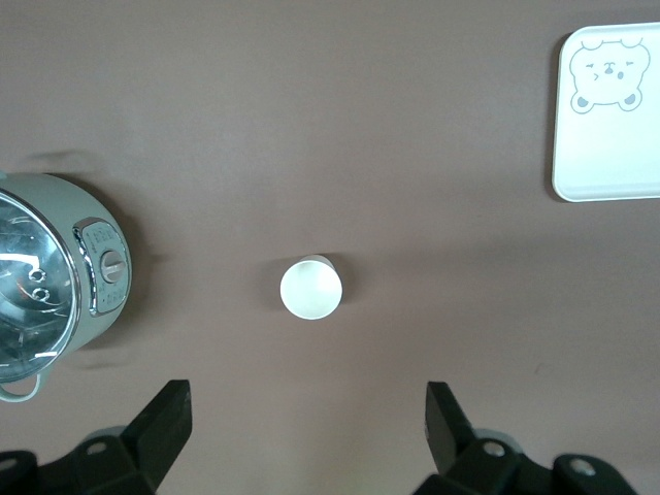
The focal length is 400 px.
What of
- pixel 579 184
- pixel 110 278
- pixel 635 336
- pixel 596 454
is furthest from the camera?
pixel 596 454

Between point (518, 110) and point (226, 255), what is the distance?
0.449 metres

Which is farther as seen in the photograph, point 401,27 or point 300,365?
point 300,365

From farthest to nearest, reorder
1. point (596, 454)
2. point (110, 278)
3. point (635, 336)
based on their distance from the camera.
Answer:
point (596, 454)
point (635, 336)
point (110, 278)

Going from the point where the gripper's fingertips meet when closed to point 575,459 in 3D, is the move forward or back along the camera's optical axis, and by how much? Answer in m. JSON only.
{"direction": "back", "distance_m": 0.069}

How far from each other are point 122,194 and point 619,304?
29.12 inches

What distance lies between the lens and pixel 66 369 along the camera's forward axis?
61.6 cm

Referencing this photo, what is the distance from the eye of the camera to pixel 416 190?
55.6cm

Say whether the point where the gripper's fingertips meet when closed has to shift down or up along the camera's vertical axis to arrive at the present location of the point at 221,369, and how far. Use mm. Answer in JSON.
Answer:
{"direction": "down", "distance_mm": 119}

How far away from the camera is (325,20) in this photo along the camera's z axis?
51.3cm

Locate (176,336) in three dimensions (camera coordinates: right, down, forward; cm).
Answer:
(-23.7, 12.8, 60.3)

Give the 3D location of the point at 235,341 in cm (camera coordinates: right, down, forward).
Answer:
(-14.8, 13.6, 60.4)

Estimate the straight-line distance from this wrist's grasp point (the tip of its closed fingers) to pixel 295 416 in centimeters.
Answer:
50.6

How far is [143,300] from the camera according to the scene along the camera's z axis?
0.593m

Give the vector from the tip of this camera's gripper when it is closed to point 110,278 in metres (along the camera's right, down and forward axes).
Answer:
(-0.270, -0.028, 0.336)

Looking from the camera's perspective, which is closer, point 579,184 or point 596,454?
point 579,184

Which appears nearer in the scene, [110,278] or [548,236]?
[110,278]

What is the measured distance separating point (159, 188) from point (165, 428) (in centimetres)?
49.3

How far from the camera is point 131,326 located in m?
0.601

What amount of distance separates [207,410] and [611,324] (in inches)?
24.85

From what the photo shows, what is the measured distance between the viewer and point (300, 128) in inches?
21.28

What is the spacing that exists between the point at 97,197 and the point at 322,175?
1.051ft

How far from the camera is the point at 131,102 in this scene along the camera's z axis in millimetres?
536

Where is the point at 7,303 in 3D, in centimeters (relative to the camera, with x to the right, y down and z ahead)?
(-43.0, 6.8, 52.3)

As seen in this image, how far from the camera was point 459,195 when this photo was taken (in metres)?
0.557

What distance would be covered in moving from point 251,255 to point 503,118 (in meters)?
0.396

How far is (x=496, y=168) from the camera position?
54.9 cm
